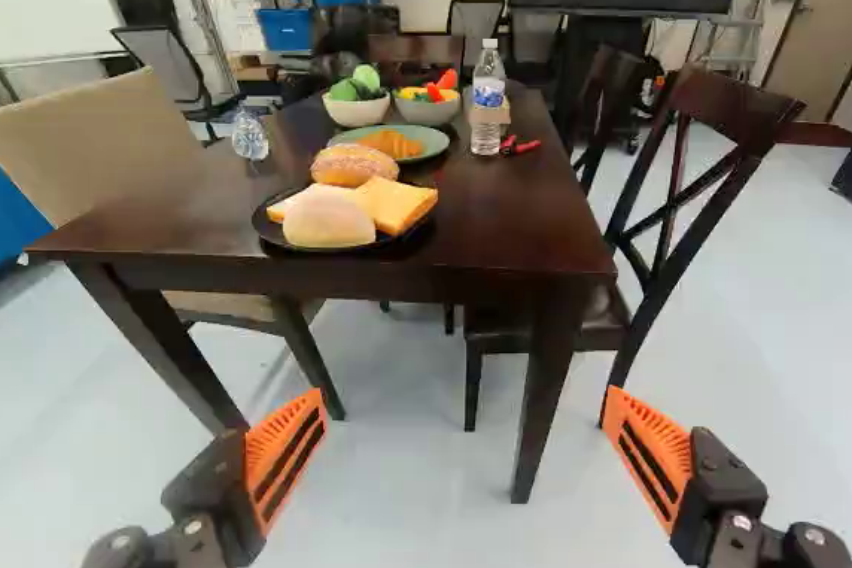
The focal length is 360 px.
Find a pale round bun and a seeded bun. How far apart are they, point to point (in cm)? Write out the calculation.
Pale round bun: pixel (331, 219), depth ≈ 41.4 cm
Seeded bun: pixel (355, 164), depth ≈ 53.9 cm
Difference across the image ≈ 12.1 cm
Depth difference = 53.9 - 41.4 = 12.5 cm
Total distance = sqrt(difference across the image^2 + depth difference^2) = sqrt(12.1^2 + 12.5^2) = 17.4 cm
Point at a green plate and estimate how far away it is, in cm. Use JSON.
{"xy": [438, 137], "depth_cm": 78.6}
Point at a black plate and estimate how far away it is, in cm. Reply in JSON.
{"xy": [265, 222], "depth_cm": 48.1}
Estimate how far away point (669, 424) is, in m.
0.148
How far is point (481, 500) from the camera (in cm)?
89.6
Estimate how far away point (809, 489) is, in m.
0.921
